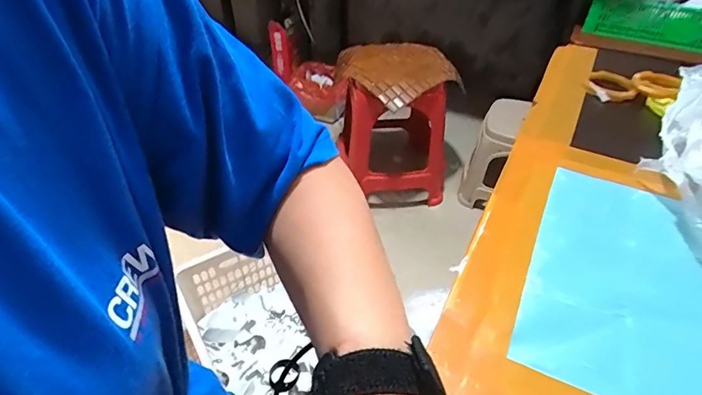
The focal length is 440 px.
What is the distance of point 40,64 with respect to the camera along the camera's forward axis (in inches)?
6.24

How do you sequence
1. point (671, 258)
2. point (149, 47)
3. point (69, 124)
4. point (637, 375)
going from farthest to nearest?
point (671, 258)
point (637, 375)
point (149, 47)
point (69, 124)

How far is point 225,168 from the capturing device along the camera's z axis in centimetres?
24.2

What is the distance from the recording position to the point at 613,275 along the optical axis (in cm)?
33.8

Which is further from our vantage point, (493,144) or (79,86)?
(493,144)

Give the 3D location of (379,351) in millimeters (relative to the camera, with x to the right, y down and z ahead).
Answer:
(13, 68, 194)

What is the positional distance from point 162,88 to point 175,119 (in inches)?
0.64

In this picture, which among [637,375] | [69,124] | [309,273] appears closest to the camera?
[69,124]

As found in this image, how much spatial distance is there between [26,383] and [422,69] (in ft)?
3.872

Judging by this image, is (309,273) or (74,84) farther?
(309,273)

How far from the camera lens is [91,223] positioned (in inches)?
7.33

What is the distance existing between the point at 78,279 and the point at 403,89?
3.592 ft

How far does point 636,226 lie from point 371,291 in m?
0.283

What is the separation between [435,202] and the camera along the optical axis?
4.825 feet

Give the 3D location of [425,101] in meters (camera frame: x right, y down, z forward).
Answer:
(0.209, -0.271, 1.230)

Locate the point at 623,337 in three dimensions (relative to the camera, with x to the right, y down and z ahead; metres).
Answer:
(0.184, 0.095, 0.296)

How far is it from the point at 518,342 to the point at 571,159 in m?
0.221

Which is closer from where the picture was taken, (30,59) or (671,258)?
(30,59)

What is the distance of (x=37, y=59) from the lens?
0.517ft

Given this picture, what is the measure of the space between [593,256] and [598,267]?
11mm

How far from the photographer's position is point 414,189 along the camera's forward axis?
4.377 ft

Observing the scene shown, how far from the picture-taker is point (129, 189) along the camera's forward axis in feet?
0.670

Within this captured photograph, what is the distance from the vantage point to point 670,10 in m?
1.085
